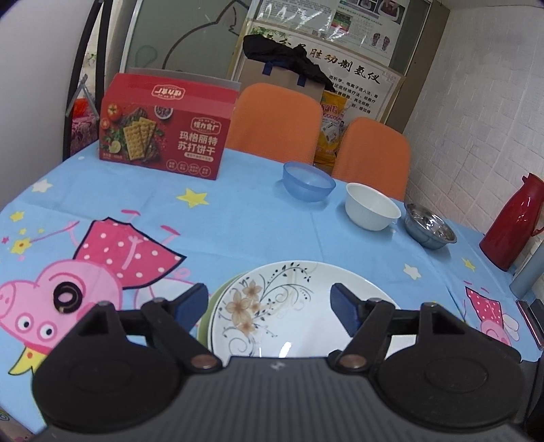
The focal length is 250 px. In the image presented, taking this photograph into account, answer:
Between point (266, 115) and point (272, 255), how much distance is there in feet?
2.510

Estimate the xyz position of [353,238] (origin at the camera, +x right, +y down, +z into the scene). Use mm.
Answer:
(121, 20, 407)

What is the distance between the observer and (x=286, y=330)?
0.691 feet

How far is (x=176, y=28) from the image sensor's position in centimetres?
105.6

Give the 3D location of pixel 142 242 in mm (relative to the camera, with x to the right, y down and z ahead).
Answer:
(-153, 18, 250)

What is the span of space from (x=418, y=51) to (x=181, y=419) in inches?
68.43

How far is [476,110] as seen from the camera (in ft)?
2.570

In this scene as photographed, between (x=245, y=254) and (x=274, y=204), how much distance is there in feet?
0.456

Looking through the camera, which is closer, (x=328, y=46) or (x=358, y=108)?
(x=328, y=46)

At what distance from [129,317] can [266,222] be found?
28.8 cm

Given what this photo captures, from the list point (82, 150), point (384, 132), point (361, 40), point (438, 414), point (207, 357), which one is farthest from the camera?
point (361, 40)

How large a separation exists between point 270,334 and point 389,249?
298mm

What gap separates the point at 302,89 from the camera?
1.128 m

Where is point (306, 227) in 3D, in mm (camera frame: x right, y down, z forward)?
(40, 3, 387)

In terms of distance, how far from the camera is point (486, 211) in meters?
0.718

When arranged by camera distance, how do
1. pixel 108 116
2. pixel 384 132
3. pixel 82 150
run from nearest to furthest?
1. pixel 108 116
2. pixel 82 150
3. pixel 384 132

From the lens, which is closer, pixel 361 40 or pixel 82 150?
pixel 82 150

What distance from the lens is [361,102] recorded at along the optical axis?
132.1cm

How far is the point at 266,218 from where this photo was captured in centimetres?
37.5

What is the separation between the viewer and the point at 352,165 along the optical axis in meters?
1.023

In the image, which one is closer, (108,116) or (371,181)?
(108,116)

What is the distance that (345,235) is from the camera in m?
0.404

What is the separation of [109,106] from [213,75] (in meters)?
1.169
